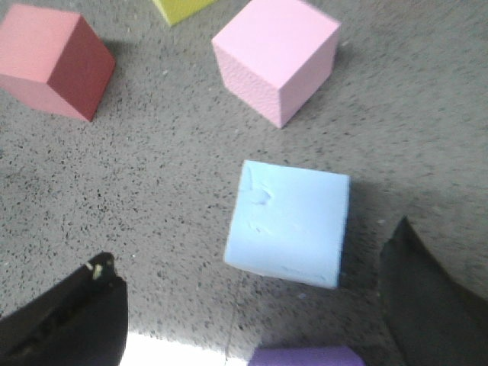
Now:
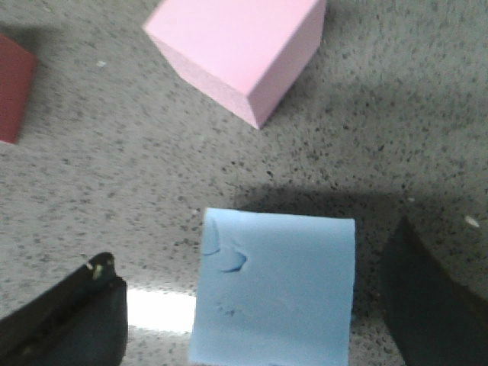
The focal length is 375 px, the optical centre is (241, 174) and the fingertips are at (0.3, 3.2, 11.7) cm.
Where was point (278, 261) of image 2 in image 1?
[293, 199]
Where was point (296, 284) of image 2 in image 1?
[304, 215]
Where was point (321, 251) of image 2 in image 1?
[323, 194]
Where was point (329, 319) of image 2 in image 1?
[326, 238]
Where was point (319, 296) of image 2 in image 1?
[320, 223]
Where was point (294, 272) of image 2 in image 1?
[304, 207]
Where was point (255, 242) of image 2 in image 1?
[277, 185]
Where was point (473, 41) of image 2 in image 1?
[444, 82]
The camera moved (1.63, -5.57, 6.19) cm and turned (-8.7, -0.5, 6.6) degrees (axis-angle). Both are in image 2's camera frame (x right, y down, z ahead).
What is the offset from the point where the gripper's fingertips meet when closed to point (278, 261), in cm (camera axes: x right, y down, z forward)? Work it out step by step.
Same point in image 1: (293, 199)
Lens distortion: small
With the camera's turn undone = (293, 199) rotated by (8.7, 0.5, -6.6) degrees = (296, 136)
Disparity in y = 136 − 261 = -125 px
Pixels from centre = 136 − 174 = -38 px
Depth = (focal length × move down − pixels from centre × move ahead) / disparity = (375 × (-5.57) − (-38) × 6.19) / (-125) = (-2088.75 − (-235.22)) / (-125) = -1853.53 / (-125) = 14.8 cm
Right of the camera = (x − centre x) × depth / focal length = (278 − 241) × 14.8 / 375 = 1.5 cm
Down from the camera = (y − centre y) × depth / focal length = (261 − 174) × 14.8 / 375 = 3.4 cm
From the fingertips = (right, down, depth) − fingertips = (1.5, 3.4, 14.8) − (0.3, 3.2, 11.7) = (1.2, 0.2, 3.1) cm
If I closed now, would that point be between the fingertips? no
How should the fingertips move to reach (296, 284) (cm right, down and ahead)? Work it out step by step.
Same point in image 1: (304, 215)
Lens distortion: small
With the camera's turn undone = (304, 215) rotated by (8.7, 0.5, -6.6) degrees = (308, 150)
Disparity in y = 150 − 284 = -134 px
Pixels from centre = 150 − 174 = -24 px
Depth = (focal length × move down − pixels from centre × move ahead) / disparity = (375 × (-5.57) − (-24) × 6.19) / (-134) = (-2088.75 − (-148.56)) / (-134) = -1940.19 / (-134) = 14.5 cm
Right of the camera = (x − centre x) × depth / focal length = (296 − 241) × 14.5 / 375 = 2.1 cm
Down from the camera = (y − centre y) × depth / focal length = (284 − 174) × 14.5 / 375 = 4.3 cm
From the fingertips = (right, down, depth) − fingertips = (2.1, 4.3, 14.5) − (0.3, 3.2, 11.7) = (1.8, 1.1, 2.8) cm
If I closed now, would that point be between the fingertips? no
